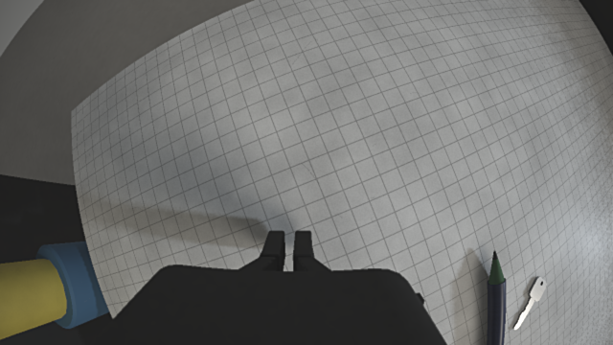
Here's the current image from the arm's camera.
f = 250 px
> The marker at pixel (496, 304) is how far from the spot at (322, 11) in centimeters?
Looks like 26.1 centimetres.
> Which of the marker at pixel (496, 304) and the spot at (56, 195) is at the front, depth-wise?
The closer one is the marker at pixel (496, 304).
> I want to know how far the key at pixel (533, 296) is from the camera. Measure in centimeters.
About 13.3 centimetres.
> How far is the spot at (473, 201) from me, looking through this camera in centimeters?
I'd say 15.2 centimetres.
